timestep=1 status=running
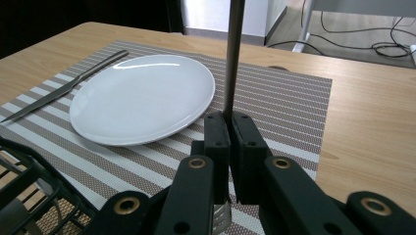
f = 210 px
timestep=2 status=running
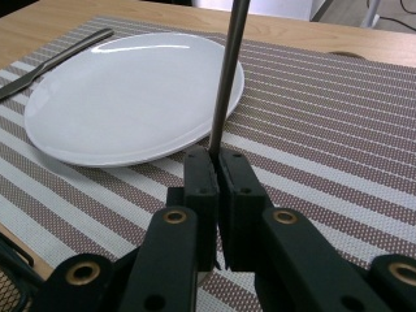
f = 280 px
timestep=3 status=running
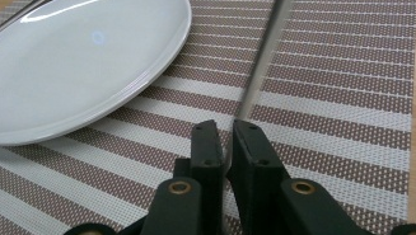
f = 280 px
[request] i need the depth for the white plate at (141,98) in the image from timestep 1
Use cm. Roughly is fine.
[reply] Close to 31 centimetres.
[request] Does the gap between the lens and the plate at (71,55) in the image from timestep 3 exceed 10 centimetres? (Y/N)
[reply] Y
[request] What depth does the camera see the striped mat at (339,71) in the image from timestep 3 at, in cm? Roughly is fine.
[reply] The striped mat at (339,71) in the image from timestep 3 sits about 17 centimetres away.
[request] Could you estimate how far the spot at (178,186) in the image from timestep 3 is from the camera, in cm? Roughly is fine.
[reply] Around 7 centimetres.
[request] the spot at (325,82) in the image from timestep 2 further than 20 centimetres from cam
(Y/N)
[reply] Y
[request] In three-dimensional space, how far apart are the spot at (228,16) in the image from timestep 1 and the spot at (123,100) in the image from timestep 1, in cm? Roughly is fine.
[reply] 154 centimetres
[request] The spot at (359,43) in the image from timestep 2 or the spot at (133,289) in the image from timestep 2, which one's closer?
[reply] Closer: the spot at (133,289) in the image from timestep 2
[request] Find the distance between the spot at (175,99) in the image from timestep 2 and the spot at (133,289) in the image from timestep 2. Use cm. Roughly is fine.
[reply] My estimate is 22 centimetres.
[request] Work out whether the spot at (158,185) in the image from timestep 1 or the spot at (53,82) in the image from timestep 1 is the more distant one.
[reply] That's the spot at (53,82) in the image from timestep 1.
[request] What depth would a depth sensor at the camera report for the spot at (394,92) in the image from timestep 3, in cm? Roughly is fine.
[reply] The spot at (394,92) in the image from timestep 3 sits about 15 centimetres away.
